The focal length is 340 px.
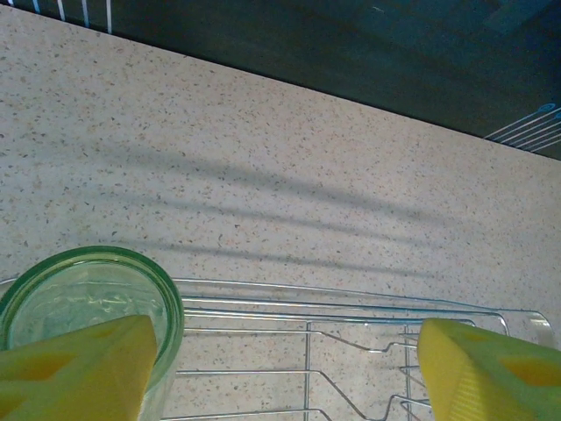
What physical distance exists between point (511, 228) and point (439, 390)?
488 mm

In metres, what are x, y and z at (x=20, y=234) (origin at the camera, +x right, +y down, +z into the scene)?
(-0.189, 0.018, 0.245)

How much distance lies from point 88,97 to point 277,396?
0.302 meters

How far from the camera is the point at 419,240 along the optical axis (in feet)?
1.312

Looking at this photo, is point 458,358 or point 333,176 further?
point 333,176

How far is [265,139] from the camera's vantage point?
34.7cm

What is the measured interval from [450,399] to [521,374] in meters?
0.016

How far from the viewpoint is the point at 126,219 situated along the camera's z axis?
0.277 m

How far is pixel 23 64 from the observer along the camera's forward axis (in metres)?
0.273

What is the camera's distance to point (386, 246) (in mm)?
378

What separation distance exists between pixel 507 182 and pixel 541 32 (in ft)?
0.798

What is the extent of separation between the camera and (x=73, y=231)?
25.9 centimetres

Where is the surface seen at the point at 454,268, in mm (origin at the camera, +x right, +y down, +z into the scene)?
(212, 72, 413)

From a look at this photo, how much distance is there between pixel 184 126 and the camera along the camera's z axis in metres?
0.316

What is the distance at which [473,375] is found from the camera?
6.7 cm

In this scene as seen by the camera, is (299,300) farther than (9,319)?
Yes

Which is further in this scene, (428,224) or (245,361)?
(428,224)

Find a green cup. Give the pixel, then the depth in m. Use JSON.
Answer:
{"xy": [88, 285], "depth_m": 0.127}
